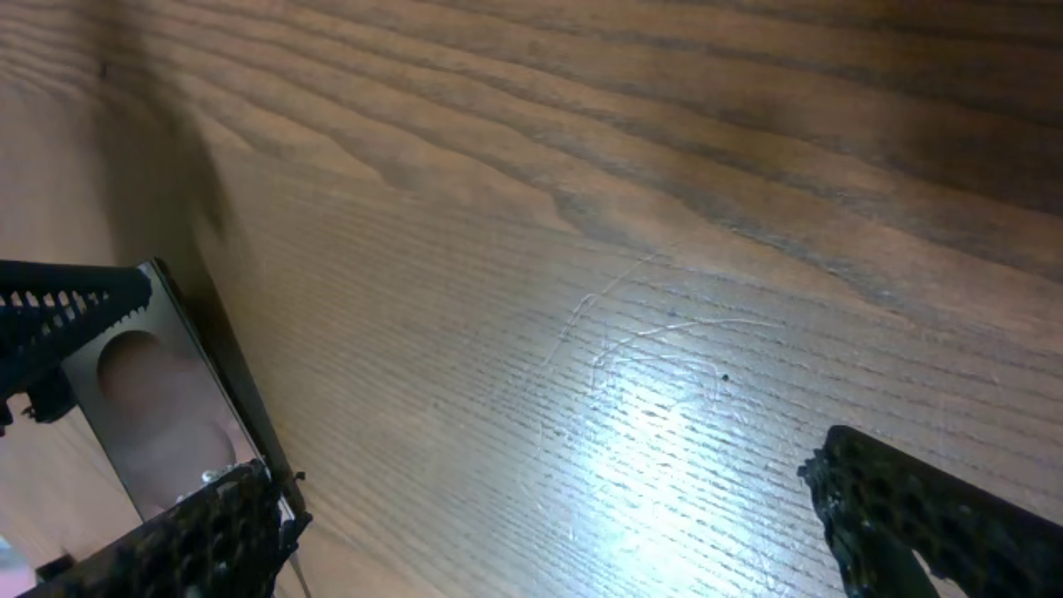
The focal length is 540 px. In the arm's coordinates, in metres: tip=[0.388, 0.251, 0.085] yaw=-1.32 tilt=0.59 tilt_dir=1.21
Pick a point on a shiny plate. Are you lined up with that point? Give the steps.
Shiny plate: pixel (158, 399)
Going straight down, the gripper lands at: (664, 379)
Offset right in the image ≈ -0.272 m
Offset up in the image ≈ -0.044 m
Image right, in the arm's axes = (cos(yaw), sin(yaw)) = (cos(-1.32), sin(-1.32)) = (0.248, -0.969)
Image up, in the arm's axes = (-sin(yaw), cos(yaw)) = (0.969, 0.248)
Move = offset right × image right + offset up × image up = -0.272 × (0.248, -0.969) + (-0.044) × (0.969, 0.248) = (-0.110, 0.253) m
Target = tip + move = (0.388, 0.251) + (-0.110, 0.253) = (0.278, 0.504) m
Length of the move = √((-0.110)² + 0.253²) = 0.276 m
Lined up (within 0.02 m)? 0.276 ≥ 0.02, so no
